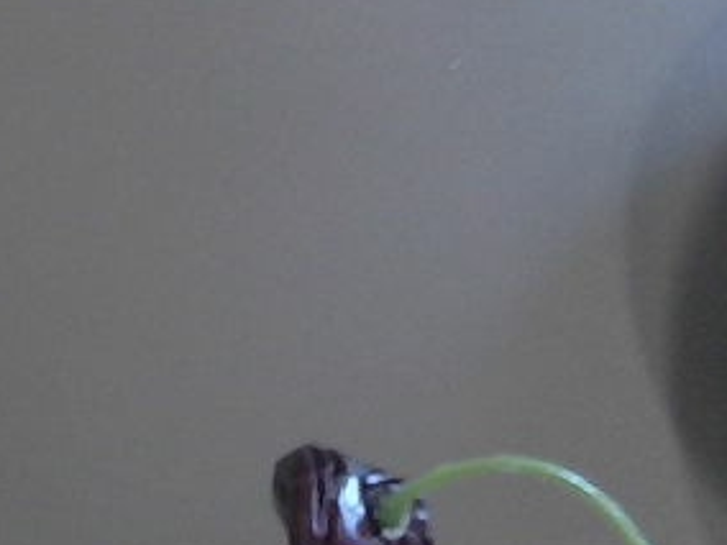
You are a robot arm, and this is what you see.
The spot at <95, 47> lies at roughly 305 mm from the camera.
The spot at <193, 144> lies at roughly 307 mm from the camera.
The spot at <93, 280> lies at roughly 293 mm from the camera.
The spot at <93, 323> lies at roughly 291 mm from the camera.
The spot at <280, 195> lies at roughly 310 mm from the camera.
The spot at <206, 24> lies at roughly 314 mm from the camera.
